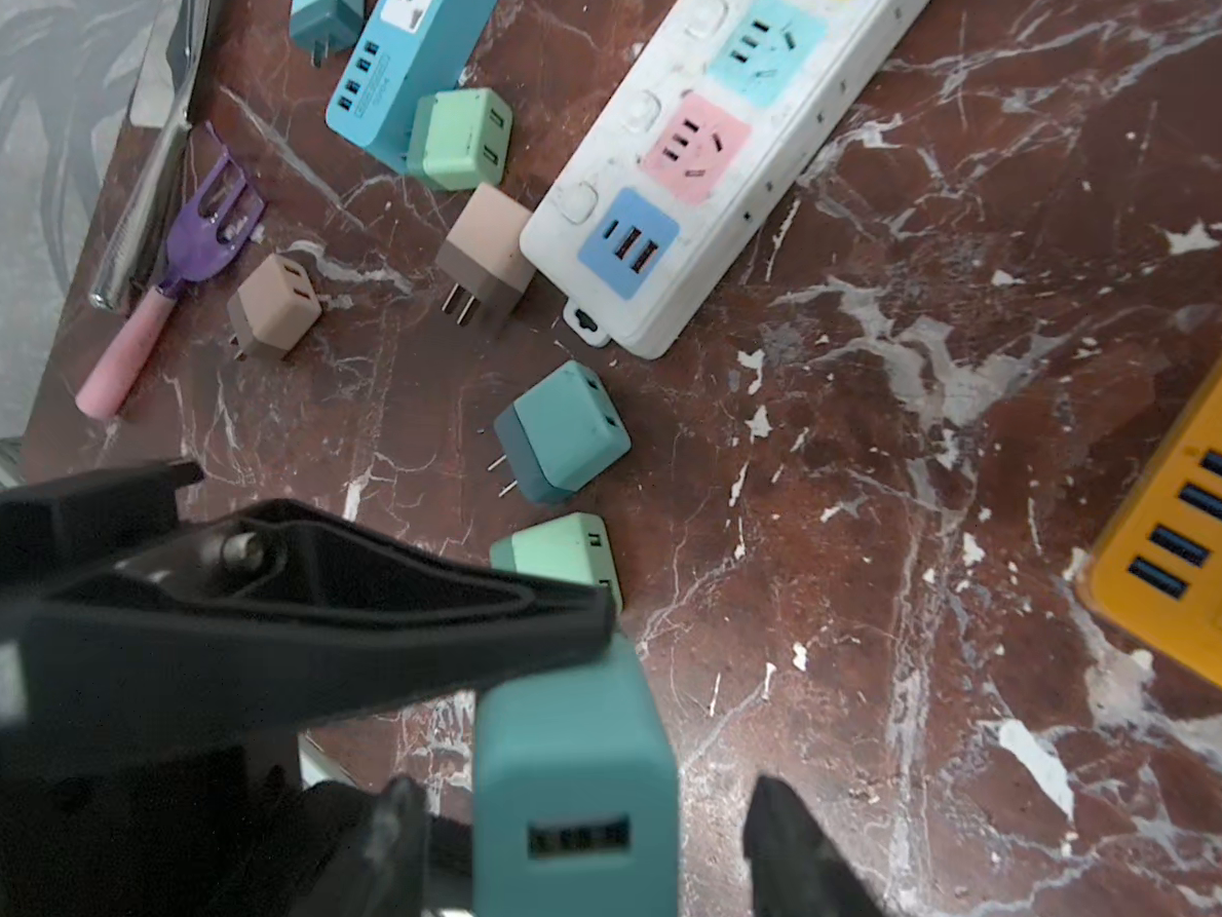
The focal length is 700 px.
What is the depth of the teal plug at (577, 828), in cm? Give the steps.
Physical span ≈ 2.5 cm
Edges: (472, 828), (679, 828)
Apparent span = 679 - 472 = 207 px
Depth = focal length · physical span / apparent span = 700 · 2.5 / 207 = 8.5 cm
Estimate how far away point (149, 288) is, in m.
0.499
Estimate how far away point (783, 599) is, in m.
0.260
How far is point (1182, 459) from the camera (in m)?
0.185
